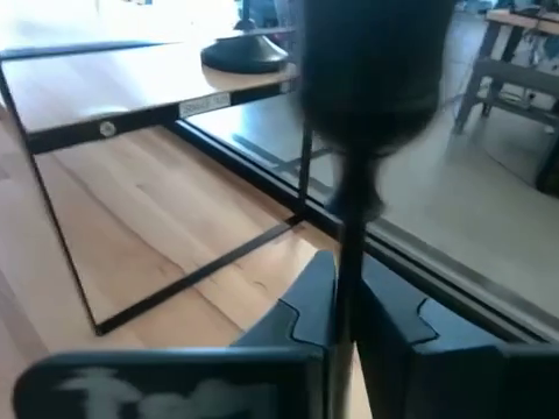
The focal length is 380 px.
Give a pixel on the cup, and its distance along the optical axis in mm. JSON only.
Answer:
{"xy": [373, 70], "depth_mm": 65}

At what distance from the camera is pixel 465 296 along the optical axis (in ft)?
0.943

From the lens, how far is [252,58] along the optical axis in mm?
271

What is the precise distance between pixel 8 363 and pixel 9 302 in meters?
0.053

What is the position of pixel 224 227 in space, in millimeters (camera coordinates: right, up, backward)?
(-51, -17, -364)

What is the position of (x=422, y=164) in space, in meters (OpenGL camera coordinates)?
(0.895, 0.281, -2.301)

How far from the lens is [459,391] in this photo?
46 mm

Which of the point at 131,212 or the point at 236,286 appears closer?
the point at 236,286

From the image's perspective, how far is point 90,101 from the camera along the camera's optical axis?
8.40 inches

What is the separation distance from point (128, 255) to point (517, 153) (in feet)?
9.431

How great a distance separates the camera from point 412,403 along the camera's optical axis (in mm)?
61

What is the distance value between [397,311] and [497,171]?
261.8 centimetres

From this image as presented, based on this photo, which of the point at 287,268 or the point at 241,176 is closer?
the point at 287,268

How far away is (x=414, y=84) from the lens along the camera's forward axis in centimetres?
6.6

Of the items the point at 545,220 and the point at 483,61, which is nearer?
the point at 545,220

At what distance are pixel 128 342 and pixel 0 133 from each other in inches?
14.64

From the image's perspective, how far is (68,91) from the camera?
8.79 inches

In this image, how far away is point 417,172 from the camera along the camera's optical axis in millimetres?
2215
